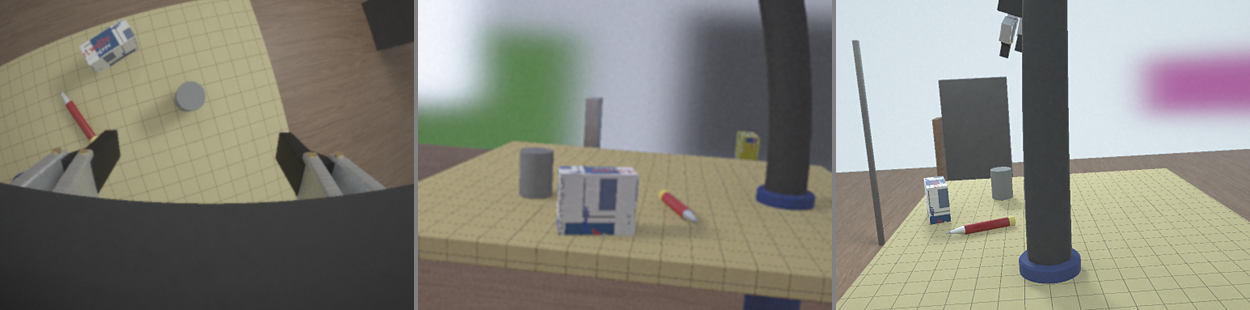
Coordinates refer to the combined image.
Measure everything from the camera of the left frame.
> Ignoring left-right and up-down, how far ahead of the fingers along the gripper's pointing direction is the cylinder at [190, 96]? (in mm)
259 mm.
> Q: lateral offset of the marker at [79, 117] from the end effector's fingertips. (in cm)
22.5 cm left.
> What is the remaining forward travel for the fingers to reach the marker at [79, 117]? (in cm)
26.6 cm.
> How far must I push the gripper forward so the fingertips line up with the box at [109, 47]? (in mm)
261 mm.
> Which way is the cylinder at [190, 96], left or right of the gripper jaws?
Left.
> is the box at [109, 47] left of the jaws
Yes.
